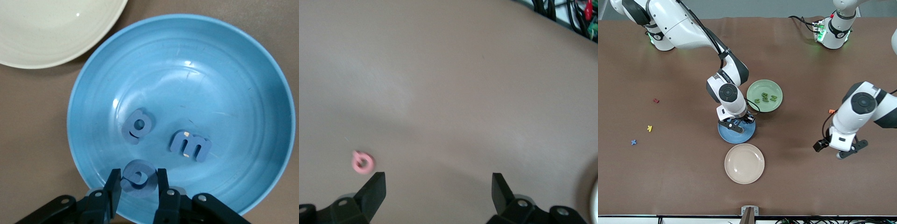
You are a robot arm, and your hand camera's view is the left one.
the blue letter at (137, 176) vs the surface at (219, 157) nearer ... the blue letter at (137, 176)
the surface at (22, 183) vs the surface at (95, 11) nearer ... the surface at (95, 11)
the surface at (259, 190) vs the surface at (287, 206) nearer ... the surface at (259, 190)
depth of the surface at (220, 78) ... 6.7 inches
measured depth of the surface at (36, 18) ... 6.9 inches
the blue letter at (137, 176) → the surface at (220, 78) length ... 4.6 inches
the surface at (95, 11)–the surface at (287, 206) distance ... 11.0 inches
